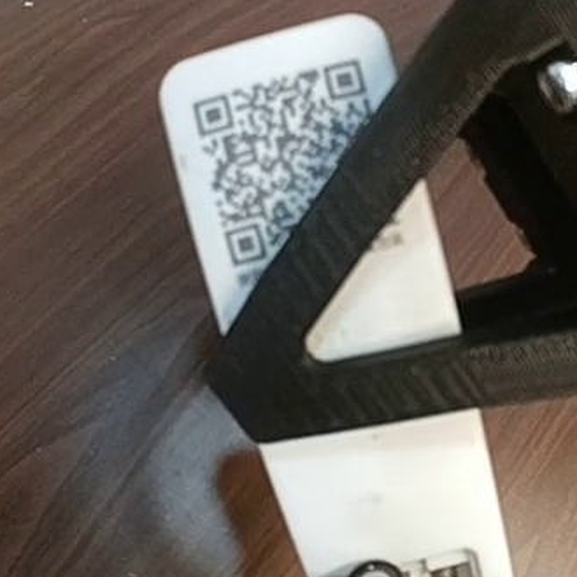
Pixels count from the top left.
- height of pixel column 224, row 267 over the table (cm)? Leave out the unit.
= 17.5
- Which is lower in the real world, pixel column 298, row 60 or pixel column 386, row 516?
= pixel column 386, row 516
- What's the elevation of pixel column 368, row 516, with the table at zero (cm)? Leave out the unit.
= 15.6
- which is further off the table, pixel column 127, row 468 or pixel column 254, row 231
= pixel column 254, row 231
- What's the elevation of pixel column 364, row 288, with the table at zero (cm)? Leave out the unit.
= 17.8
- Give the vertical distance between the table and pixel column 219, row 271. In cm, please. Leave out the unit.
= 17.4
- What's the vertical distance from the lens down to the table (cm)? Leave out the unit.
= 25.1
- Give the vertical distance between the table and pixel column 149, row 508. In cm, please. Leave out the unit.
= 0.0
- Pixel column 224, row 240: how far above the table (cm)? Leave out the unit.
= 17.7
